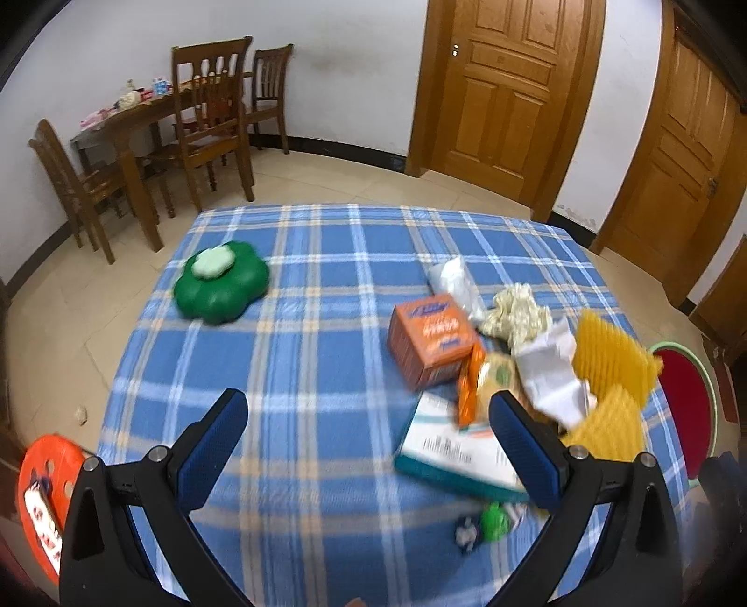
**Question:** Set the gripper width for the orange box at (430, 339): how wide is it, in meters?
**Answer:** 0.059 meters

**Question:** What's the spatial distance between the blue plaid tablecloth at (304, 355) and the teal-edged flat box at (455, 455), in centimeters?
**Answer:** 12.9 centimeters

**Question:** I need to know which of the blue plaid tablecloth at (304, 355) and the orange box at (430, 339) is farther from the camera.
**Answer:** the blue plaid tablecloth

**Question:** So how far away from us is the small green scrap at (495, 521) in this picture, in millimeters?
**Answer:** 122 millimeters

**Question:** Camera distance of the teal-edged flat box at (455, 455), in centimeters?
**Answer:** 14.2 centimeters

